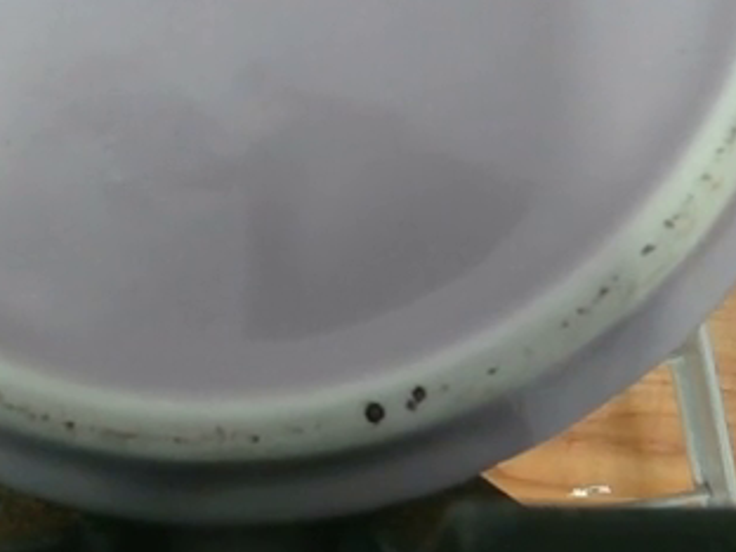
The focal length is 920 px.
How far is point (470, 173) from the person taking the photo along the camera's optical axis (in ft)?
0.23

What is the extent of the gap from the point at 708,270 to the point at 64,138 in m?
0.05

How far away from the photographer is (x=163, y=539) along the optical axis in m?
0.08

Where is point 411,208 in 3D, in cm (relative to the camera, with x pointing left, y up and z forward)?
(-0.3, 0.5, 6.9)

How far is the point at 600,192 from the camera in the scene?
0.227 feet

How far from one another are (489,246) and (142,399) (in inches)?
1.11

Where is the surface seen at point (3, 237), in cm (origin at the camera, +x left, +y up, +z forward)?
(2.8, 0.3, 6.8)

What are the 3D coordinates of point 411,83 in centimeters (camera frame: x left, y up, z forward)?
(-0.3, 1.4, 6.9)

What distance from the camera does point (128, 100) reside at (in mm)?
68

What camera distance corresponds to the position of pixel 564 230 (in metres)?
0.07

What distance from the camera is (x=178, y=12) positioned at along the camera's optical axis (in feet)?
0.22

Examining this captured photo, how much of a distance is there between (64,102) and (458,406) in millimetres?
37

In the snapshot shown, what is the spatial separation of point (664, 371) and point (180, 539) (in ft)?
0.52

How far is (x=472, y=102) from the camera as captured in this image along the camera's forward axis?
69 millimetres

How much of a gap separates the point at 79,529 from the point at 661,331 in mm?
48

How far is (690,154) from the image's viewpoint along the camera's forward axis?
68mm

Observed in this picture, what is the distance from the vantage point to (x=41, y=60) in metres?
0.07
